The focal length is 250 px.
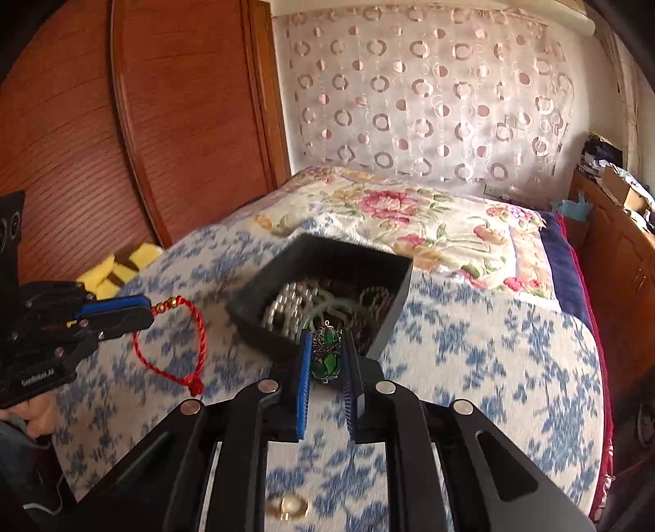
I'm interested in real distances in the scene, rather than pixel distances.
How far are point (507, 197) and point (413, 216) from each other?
1.206 metres

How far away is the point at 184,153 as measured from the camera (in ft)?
2.641

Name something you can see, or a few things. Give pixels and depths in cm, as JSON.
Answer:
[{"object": "flowered bed", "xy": [491, 368], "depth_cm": 18.7}, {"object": "black square box", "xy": [393, 299], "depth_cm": 19.2}]

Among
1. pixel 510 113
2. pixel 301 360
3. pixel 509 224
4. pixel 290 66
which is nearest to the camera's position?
pixel 301 360

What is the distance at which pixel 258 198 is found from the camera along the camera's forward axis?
1249 millimetres

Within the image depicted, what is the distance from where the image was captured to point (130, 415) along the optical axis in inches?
6.77

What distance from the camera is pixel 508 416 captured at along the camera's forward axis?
0.487ft

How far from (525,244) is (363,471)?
104.6cm

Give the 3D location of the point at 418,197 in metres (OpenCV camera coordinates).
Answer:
(0.441, -0.373, 1.108)

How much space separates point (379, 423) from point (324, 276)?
0.739 feet

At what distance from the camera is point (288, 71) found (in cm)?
163.9

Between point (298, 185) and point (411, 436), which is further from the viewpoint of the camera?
point (298, 185)

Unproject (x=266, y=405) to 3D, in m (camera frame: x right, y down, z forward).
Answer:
(-0.019, 0.042, 0.072)

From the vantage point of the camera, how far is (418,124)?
5.102 ft

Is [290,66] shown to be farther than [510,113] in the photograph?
Yes

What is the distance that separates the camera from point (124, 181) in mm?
634

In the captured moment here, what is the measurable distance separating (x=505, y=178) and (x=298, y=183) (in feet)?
5.047

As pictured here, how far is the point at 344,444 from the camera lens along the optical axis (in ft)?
0.527
